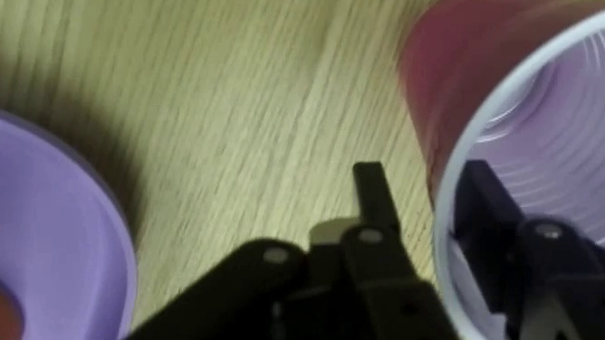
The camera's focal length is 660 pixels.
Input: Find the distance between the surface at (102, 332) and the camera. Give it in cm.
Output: 26
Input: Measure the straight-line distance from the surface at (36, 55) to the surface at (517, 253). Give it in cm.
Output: 18
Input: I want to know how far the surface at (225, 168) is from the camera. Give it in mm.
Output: 255
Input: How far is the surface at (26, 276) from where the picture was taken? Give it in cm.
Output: 26
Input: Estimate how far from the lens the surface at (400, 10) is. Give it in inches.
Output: 9
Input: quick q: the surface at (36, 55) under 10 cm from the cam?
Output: no
